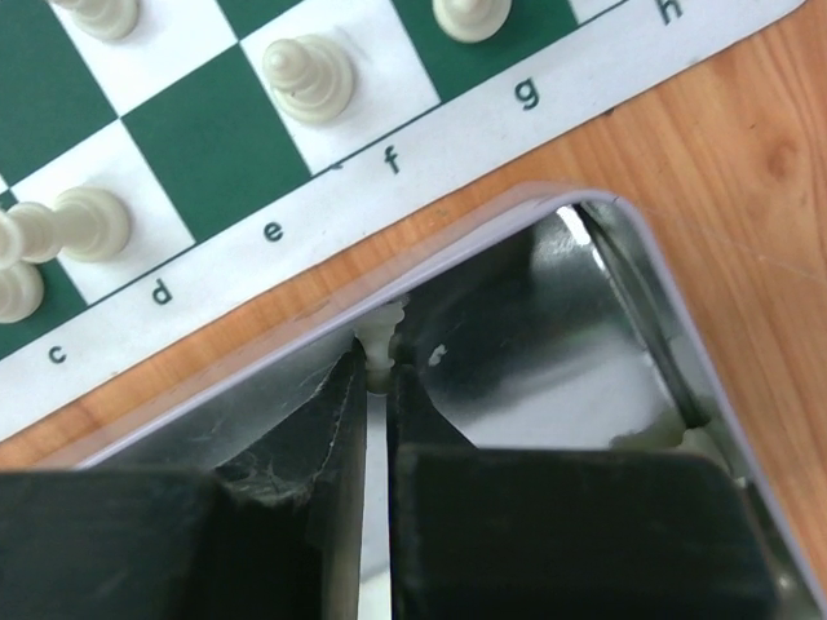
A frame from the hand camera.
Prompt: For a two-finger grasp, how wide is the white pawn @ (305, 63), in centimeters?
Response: Close to 2.0 centimeters.

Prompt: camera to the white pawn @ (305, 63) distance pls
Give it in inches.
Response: That's 4.9 inches.

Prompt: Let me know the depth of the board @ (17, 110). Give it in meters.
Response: Looks like 0.142 meters.

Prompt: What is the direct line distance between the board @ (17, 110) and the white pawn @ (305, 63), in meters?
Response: They're about 0.080 meters apart.

